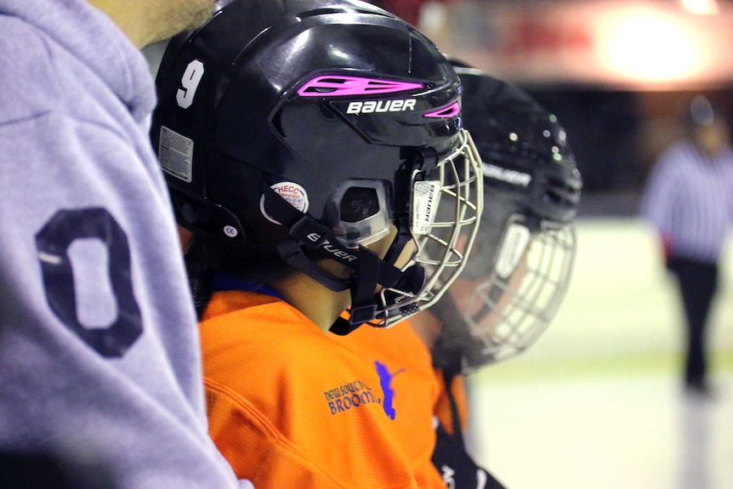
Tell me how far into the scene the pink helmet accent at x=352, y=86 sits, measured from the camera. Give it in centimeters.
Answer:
102.5cm
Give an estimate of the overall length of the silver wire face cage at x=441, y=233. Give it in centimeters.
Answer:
18.6cm
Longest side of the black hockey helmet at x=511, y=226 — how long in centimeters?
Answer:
30.0cm
